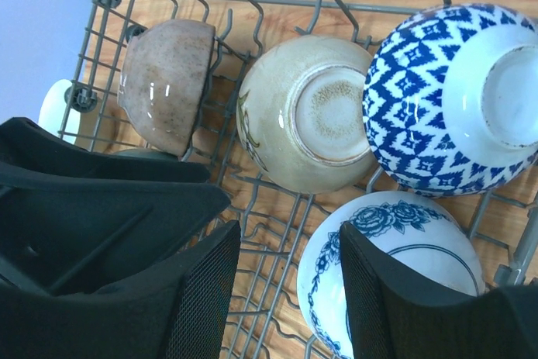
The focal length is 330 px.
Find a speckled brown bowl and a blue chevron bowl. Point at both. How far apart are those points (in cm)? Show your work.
Speckled brown bowl: pixel (167, 77), depth ≈ 26.5 cm
Blue chevron bowl: pixel (457, 93), depth ≈ 15.4 cm
Gap across the image ≈ 18.5 cm
Depth gap = 26.5 - 15.4 = 11.1 cm
Distance = √(gap across the image² + depth gap²) = √(18.5² + 11.1²) = 21.6 cm
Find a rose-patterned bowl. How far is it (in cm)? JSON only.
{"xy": [395, 225], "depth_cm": 17.8}
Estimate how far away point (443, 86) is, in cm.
15.7
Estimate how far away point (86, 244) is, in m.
0.143
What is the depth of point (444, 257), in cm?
17.1
